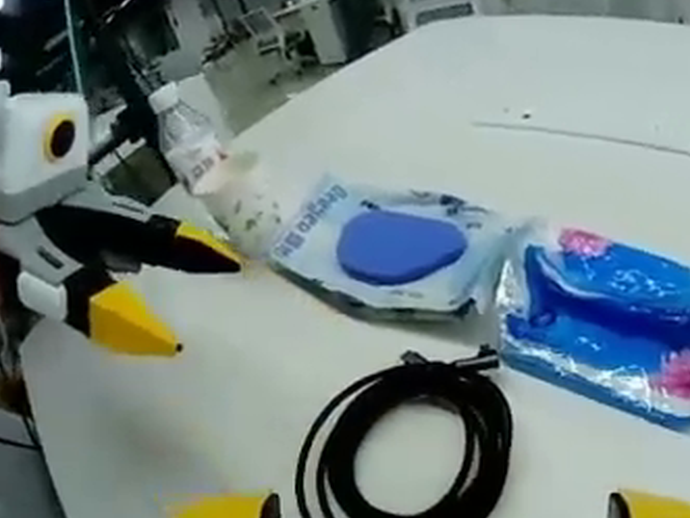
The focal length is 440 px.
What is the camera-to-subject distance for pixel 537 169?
0.37 metres

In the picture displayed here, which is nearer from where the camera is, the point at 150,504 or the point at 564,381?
the point at 564,381

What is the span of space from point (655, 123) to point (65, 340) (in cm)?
74.2

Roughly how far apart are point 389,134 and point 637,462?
45.8 cm

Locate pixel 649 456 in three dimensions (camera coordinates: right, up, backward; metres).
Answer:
(0.144, -0.095, -0.158)

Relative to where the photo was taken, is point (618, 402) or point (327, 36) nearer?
point (618, 402)

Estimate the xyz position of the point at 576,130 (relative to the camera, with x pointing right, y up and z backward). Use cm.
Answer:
(23.4, 14.1, -39.8)

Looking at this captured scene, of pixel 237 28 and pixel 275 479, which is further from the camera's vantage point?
pixel 237 28

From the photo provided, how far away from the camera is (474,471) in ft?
0.63

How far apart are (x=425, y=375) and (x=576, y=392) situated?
85 millimetres

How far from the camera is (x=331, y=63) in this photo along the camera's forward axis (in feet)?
13.58

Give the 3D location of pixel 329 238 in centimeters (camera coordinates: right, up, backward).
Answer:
(-1.4, 1.8, -38.5)

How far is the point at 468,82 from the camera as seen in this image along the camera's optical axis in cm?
59.3

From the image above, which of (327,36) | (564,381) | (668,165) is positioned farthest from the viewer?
(327,36)

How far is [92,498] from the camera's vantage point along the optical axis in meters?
0.27

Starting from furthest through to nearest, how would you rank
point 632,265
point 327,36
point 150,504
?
1. point 327,36
2. point 150,504
3. point 632,265

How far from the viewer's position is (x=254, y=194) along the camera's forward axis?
38.5 centimetres

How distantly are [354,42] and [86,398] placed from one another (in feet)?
12.79

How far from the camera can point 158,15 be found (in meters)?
4.46

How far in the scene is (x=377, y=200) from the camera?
0.40m

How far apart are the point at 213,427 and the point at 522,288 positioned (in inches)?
8.96

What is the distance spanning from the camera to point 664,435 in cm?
16.1

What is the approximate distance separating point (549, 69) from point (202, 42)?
5.34 meters
